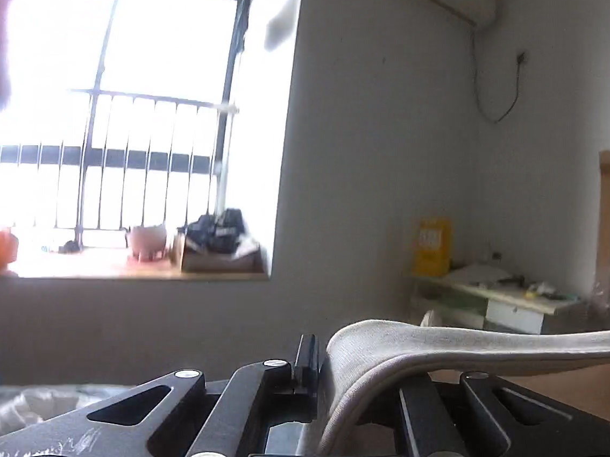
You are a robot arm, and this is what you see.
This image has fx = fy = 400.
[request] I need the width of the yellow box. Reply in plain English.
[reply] Somewhere near 0.17 meters.
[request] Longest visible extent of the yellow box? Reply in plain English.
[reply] My estimate is 0.27 meters.
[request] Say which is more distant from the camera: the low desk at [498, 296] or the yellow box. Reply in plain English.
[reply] The yellow box is the farther one.
